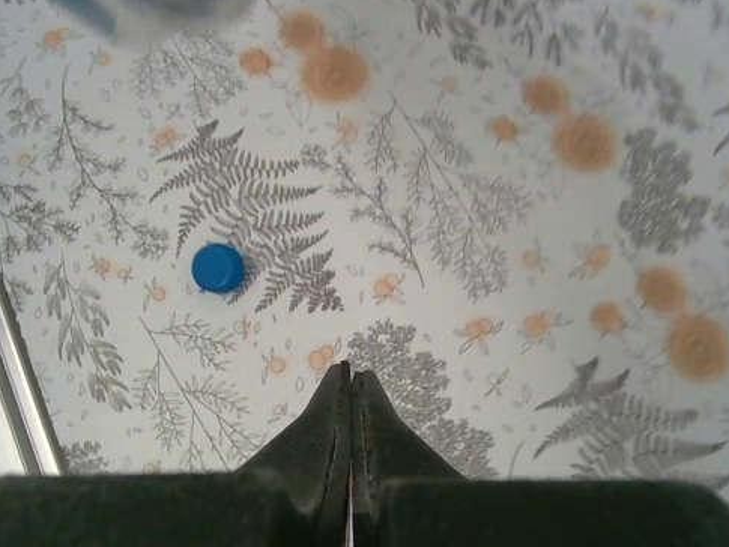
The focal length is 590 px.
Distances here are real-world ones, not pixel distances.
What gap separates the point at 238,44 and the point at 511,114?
0.20 metres

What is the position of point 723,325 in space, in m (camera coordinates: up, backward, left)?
(-0.032, -0.357, -0.218)

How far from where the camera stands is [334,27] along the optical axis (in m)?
0.42

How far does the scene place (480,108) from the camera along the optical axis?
1.314 ft

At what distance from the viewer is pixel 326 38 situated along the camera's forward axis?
1.374 ft

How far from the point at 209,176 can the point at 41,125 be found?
4.96 inches

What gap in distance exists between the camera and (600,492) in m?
0.03

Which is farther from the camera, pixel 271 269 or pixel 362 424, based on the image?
pixel 271 269

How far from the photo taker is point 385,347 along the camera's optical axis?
0.36 metres

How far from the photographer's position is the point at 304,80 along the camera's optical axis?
410 millimetres

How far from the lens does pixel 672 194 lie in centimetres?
38.1

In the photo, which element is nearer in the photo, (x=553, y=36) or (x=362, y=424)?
(x=362, y=424)

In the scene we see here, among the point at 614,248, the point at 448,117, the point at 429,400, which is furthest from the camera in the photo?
the point at 448,117

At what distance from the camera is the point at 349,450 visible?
9.1 cm

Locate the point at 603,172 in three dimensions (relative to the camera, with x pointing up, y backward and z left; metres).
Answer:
(0.065, -0.386, -0.155)

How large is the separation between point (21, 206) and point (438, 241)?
0.902 ft

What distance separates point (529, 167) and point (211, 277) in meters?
0.21

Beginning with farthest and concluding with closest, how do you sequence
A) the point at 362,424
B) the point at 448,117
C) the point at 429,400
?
the point at 448,117 → the point at 429,400 → the point at 362,424

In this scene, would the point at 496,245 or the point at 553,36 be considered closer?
the point at 496,245

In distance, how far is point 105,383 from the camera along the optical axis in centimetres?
35.6

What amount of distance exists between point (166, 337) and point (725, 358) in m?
0.34

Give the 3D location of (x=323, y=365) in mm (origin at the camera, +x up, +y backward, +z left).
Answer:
(-56, -356, 25)

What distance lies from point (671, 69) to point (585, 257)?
0.15 metres
